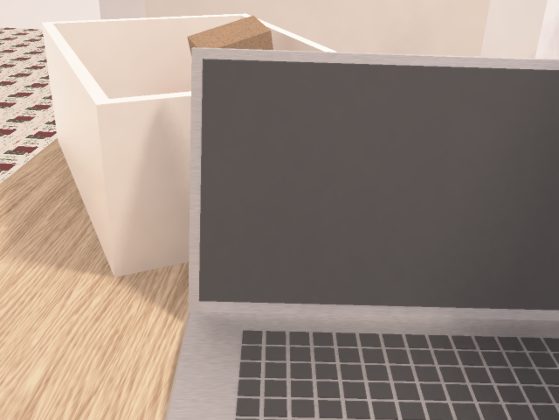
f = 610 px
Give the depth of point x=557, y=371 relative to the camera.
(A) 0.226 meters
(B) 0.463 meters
(B)
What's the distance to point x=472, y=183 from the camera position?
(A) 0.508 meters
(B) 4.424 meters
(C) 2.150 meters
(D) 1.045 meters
(A)
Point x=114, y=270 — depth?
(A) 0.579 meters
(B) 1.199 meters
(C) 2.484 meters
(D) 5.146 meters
(A)
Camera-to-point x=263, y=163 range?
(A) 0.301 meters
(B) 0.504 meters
(B)
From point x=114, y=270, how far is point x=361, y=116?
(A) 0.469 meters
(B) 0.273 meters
(B)
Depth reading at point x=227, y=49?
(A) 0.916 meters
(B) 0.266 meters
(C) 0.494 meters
(C)
